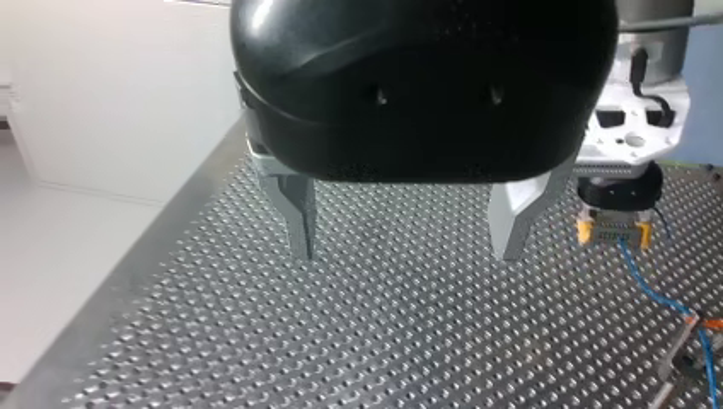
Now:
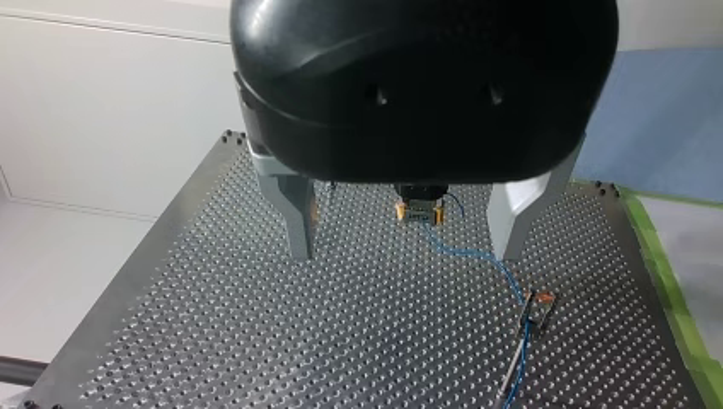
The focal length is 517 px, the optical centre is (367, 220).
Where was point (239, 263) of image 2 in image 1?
[264, 259]
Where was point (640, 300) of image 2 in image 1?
out of view
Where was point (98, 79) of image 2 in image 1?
[121, 53]
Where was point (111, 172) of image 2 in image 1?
[138, 156]
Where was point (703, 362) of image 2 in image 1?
out of view
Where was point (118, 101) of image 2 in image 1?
[143, 77]
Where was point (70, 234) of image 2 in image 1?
[95, 221]
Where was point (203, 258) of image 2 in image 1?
[220, 252]
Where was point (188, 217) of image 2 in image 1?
[205, 201]
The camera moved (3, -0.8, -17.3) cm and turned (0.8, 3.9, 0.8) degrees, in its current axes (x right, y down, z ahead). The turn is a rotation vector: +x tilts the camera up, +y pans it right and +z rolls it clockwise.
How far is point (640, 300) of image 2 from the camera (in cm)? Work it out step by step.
Same point in image 1: out of view, so can't triangulate
Estimated depth ≈ 78.9 cm
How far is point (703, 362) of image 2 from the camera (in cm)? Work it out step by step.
Same point in image 1: out of view, so can't triangulate
Estimated depth ≈ 70.2 cm
